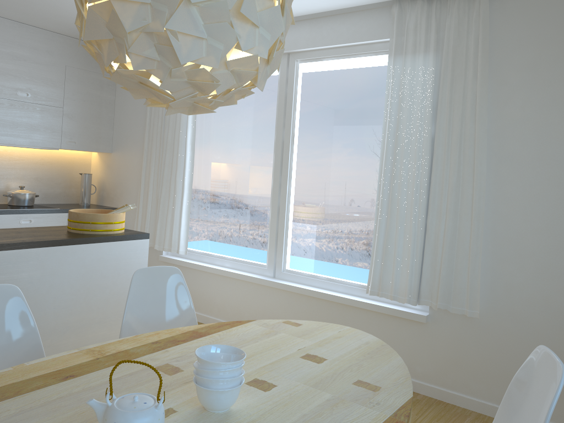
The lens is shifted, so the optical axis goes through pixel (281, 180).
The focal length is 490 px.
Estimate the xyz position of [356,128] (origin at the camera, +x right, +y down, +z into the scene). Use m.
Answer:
(0.58, -0.41, 3.78)

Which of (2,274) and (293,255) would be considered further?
(293,255)

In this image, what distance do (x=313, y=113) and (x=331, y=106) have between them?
6.8 inches

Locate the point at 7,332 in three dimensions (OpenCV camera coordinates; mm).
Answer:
(-1125, 621, 1997)

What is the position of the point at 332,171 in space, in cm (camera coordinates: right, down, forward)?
(40, -8, 389)

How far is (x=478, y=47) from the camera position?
3121mm

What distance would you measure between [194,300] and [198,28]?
3795mm

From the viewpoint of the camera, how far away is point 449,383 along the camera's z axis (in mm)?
3212

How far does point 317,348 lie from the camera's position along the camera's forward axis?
6.52 ft

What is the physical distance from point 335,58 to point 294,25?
0.47 meters

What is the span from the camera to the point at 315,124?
3999 millimetres

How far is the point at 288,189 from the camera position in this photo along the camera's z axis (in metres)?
4.12

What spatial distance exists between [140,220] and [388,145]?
2.79 metres

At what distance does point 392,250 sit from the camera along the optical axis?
3365 millimetres

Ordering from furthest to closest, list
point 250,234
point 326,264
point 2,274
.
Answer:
point 250,234 → point 326,264 → point 2,274

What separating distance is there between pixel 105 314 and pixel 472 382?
242 cm

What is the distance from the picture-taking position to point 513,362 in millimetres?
2989

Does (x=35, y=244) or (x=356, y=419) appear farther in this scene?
(x=35, y=244)

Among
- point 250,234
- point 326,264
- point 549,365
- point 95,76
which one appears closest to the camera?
point 549,365

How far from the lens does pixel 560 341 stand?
2847 millimetres

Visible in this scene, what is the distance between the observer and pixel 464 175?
3135 mm

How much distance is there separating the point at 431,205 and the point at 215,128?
7.45 ft

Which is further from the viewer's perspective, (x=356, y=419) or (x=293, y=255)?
(x=293, y=255)
